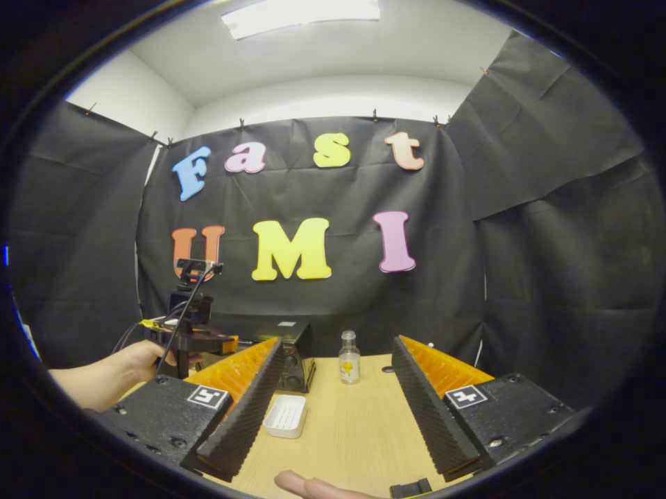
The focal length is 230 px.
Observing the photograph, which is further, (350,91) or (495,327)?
(350,91)

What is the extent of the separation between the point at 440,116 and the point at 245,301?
1.648 metres

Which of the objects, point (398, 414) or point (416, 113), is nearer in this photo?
point (398, 414)

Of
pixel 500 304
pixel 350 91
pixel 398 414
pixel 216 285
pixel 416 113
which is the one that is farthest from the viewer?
pixel 350 91

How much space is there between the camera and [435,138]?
1.020 m

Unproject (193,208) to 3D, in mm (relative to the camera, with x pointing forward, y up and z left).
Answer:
(960, 238, 713)

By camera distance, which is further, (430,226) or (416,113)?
(416,113)

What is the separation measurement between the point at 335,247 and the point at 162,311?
93.7 cm

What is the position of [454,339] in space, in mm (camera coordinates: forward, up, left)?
(827, -460, -549)

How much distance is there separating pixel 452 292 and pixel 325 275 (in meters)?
0.574

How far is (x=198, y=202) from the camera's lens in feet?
3.177

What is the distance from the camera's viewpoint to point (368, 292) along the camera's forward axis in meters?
0.912

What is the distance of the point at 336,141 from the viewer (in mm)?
1057

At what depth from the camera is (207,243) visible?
94.0cm

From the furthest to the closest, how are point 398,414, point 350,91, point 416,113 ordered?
point 350,91 → point 416,113 → point 398,414

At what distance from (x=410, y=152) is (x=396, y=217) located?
438 mm

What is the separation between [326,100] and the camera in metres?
1.400

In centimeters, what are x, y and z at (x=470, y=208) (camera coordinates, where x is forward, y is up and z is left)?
(92.6, 23.3, -67.2)

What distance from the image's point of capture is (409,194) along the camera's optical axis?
97.5 centimetres

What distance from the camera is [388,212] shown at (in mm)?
971

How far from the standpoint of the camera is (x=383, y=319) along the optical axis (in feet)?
2.908

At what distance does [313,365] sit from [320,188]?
2.768 feet

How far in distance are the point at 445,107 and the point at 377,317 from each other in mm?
1953
